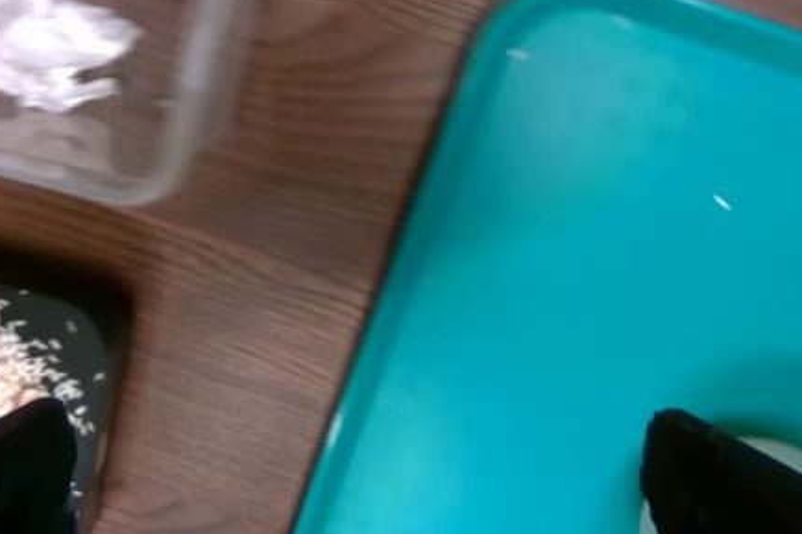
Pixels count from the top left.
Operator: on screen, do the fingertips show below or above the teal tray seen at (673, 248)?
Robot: In the frame, the fingertips are below the teal tray seen at (673, 248).
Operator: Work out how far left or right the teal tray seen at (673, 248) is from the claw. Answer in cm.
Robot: The lateral shift required before the jaws line up with the teal tray seen at (673, 248) is 14.7 cm right.
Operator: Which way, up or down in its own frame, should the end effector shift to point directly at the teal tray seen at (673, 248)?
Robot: In the end effector's frame, the vertical direction toward the teal tray seen at (673, 248) is down.
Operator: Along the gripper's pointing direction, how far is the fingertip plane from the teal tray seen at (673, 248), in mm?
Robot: The forward distance from the fingertips along the gripper's pointing direction to the teal tray seen at (673, 248) is 175 mm.
